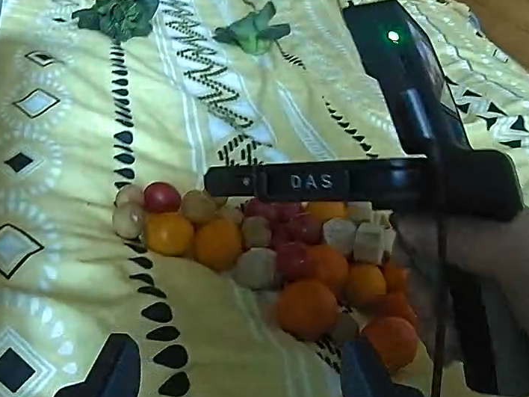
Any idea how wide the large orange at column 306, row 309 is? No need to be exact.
about 4 cm
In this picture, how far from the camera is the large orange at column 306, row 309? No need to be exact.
about 30 cm
